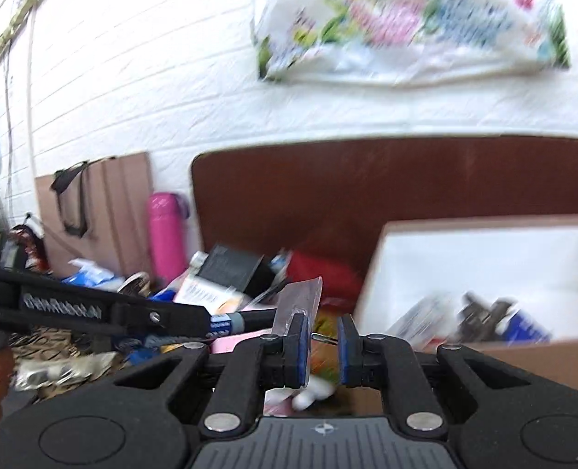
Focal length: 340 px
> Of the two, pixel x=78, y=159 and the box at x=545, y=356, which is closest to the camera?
box at x=545, y=356
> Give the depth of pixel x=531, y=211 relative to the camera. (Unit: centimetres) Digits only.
38.5
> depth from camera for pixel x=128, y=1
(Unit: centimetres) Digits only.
56.5
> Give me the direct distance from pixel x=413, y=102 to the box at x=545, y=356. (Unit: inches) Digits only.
15.1
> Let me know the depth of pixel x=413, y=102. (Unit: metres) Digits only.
0.443
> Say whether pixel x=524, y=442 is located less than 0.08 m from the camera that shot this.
Yes
